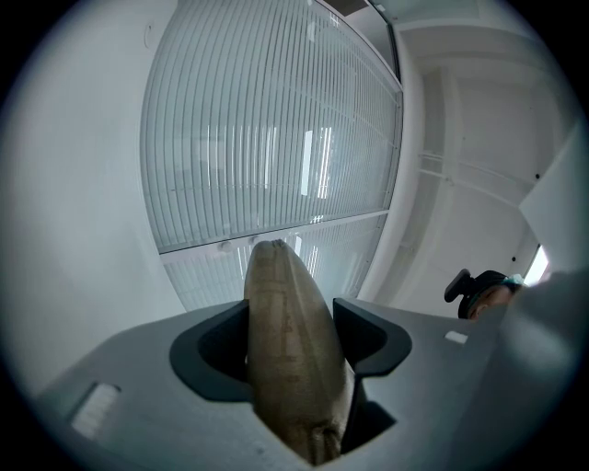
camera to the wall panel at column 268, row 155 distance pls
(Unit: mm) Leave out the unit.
390
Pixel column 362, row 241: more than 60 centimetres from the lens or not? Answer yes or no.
Yes
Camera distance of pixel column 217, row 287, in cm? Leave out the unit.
44.6
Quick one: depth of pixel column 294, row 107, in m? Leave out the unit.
0.369
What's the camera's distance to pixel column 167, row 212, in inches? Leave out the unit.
11.1
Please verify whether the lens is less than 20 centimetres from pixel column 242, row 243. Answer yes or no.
No
